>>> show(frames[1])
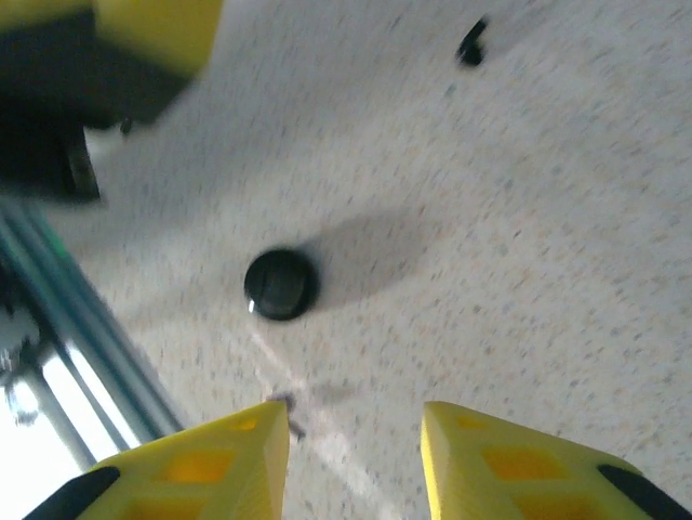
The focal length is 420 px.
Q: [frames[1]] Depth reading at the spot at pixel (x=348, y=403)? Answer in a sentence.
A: By my estimate, the spot at pixel (x=348, y=403) is 25.9 cm from the camera.
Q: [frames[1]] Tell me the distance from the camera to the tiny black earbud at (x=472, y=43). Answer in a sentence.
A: The camera sees the tiny black earbud at (x=472, y=43) at a depth of 25.7 cm.
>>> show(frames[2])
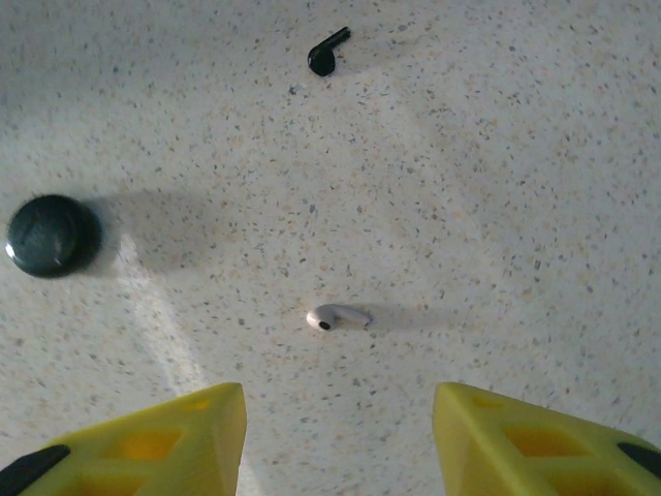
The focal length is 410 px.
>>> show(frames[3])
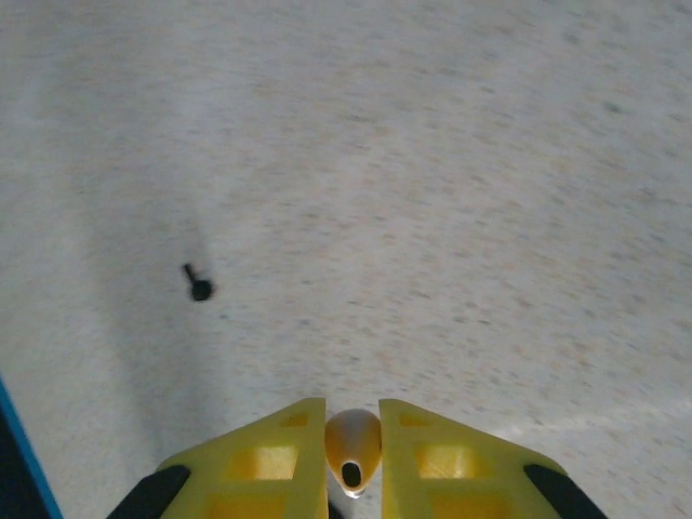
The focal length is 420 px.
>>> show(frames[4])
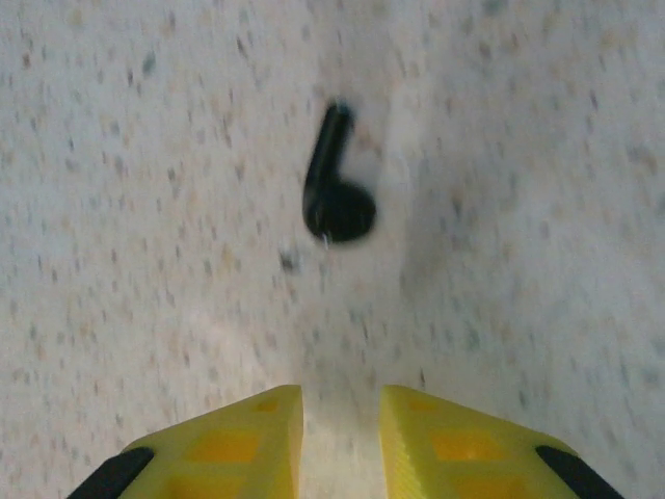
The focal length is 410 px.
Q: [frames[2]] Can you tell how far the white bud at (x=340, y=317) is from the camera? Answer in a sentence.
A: The distance from the camera to the white bud at (x=340, y=317) is 21.8 cm.
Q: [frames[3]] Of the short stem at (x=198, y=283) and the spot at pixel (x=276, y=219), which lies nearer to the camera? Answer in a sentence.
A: For the short stem at (x=198, y=283) versus the spot at pixel (x=276, y=219), closer to the camera is the spot at pixel (x=276, y=219).
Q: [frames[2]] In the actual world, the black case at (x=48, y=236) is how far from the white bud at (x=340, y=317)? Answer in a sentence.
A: The actual distance between the black case at (x=48, y=236) and the white bud at (x=340, y=317) is close to 16.9 cm.
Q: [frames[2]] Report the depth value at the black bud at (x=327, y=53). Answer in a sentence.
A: In camera coordinates, the black bud at (x=327, y=53) has a depth of 22.8 cm.
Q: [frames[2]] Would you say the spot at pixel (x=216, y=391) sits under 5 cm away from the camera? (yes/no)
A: No.
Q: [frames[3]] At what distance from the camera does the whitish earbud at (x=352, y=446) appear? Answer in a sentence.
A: The estimated depth of the whitish earbud at (x=352, y=446) from the camera is 8.3 cm.
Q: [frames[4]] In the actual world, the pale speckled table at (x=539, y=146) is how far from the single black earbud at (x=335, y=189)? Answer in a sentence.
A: The straight-line distance between the pale speckled table at (x=539, y=146) and the single black earbud at (x=335, y=189) is 4.5 cm.
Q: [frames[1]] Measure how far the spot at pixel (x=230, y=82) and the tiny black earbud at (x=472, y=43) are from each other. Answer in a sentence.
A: The 3D distance between the spot at pixel (x=230, y=82) and the tiny black earbud at (x=472, y=43) comes to 17.6 cm.
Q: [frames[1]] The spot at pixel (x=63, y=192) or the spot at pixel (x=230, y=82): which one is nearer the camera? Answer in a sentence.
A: Out of the spot at pixel (x=63, y=192) and the spot at pixel (x=230, y=82), closest to the camera is the spot at pixel (x=63, y=192).
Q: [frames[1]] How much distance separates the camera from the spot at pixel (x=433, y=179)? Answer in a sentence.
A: The depth of the spot at pixel (x=433, y=179) is 26.1 cm.
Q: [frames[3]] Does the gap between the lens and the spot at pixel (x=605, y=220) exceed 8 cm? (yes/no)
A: Yes.
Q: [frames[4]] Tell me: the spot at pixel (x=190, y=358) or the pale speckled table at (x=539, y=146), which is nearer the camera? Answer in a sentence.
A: The spot at pixel (x=190, y=358) and the pale speckled table at (x=539, y=146) differ in depth, and the closer of them is the pale speckled table at (x=539, y=146).
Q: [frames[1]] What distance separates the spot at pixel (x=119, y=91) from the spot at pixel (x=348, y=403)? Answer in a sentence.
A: The estimated distance from the spot at pixel (x=348, y=403) to the spot at pixel (x=119, y=91) is 20.6 cm.
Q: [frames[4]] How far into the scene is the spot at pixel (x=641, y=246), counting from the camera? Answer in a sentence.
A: The camera sees the spot at pixel (x=641, y=246) at a depth of 8.3 cm.
